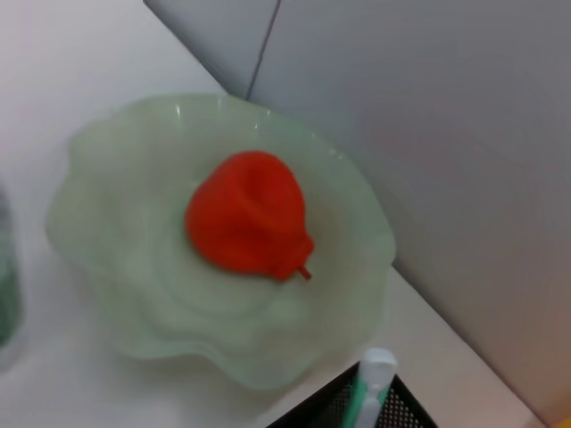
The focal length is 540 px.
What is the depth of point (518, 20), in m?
0.310
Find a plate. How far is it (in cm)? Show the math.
Location: (115, 295)
Edge pixels: (58, 191), (386, 283)
Span in the image = sqrt((386 - 58)^2 + (283 - 191)^2) = 341 px
True span ≈ 21.1 cm
Distance = focal length * true span / span in the image = 540 * 21.1 / 341 = 33.4 cm
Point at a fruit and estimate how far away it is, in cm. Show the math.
Location: (245, 222)
Edge pixels: (249, 152), (249, 274)
Span in the image = 274 - 152 = 122 px
True span ≈ 8.3 cm
Distance = focal length * true span / span in the image = 540 * 8.3 / 122 = 36.7 cm
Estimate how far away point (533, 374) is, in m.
0.392
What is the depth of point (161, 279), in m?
0.355
